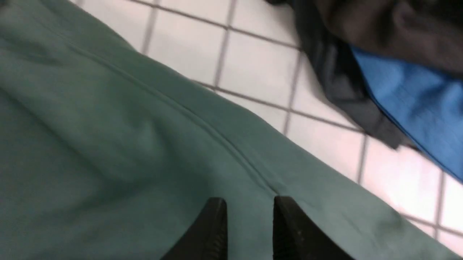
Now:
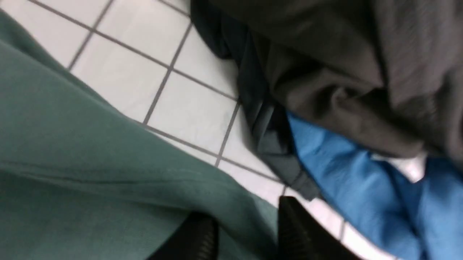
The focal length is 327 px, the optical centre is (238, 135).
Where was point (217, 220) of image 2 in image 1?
on the gripper
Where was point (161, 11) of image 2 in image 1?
out of view
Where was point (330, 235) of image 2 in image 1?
on the gripper
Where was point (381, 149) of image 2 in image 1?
out of view
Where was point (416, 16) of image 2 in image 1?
out of view
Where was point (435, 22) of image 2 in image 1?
out of view
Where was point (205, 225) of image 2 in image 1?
on the gripper
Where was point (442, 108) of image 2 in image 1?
out of view
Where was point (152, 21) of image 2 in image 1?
out of view
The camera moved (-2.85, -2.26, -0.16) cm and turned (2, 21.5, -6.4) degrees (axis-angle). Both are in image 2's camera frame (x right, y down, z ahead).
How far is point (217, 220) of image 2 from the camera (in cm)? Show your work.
In image 1: it moves with the camera, so can't triangulate
Depth by eye: about 10.5 cm
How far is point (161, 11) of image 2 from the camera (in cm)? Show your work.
In image 1: out of view, so can't triangulate
Depth by eye: about 21.4 cm
